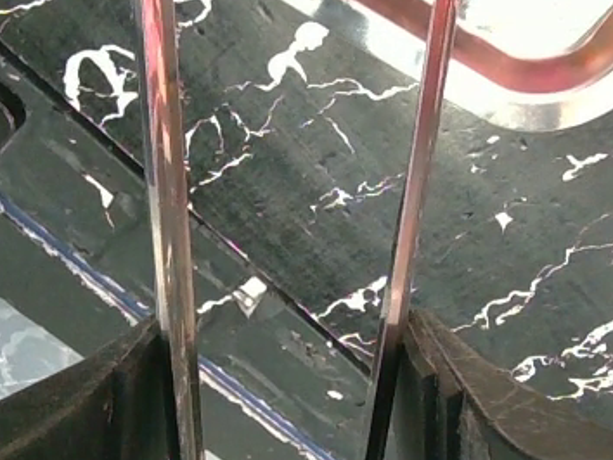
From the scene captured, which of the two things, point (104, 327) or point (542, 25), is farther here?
point (104, 327)

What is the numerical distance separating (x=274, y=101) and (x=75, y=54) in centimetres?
7.3

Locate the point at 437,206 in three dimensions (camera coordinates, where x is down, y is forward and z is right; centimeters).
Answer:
(-0.9, 25.3, 4.9)

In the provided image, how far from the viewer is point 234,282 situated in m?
0.304

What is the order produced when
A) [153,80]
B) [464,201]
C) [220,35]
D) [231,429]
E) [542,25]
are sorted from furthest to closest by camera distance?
[231,429]
[464,201]
[220,35]
[542,25]
[153,80]

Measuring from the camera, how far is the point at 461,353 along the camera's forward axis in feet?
0.367

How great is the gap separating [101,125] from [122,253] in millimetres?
67

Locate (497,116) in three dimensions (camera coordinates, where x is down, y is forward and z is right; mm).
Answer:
(-36, 215, 61)

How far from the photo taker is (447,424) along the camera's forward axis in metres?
0.088

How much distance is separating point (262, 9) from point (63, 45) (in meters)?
0.076

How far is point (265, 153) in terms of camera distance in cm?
25.4

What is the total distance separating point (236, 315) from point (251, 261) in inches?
1.46

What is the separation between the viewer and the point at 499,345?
0.290m

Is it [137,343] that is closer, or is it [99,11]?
[137,343]

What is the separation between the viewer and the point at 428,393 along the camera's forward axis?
10.1 cm

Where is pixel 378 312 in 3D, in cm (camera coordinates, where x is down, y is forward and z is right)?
(3.5, 29.3, 3.1)

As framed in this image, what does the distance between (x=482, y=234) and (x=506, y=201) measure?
0.057ft

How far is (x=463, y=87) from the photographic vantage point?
21.2cm

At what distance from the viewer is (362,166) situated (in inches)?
9.81

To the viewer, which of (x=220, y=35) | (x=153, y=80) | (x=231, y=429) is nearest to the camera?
(x=153, y=80)

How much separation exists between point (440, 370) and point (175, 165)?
58 millimetres

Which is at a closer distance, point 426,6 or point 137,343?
point 137,343

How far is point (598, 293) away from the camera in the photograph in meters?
0.262
